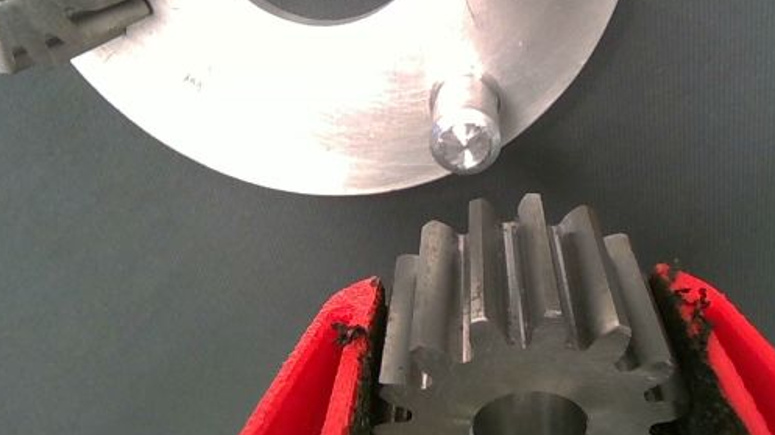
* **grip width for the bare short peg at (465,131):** 1.4 cm
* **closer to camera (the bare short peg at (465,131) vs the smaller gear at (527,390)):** The smaller gear
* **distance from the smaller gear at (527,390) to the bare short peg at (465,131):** 5.5 cm
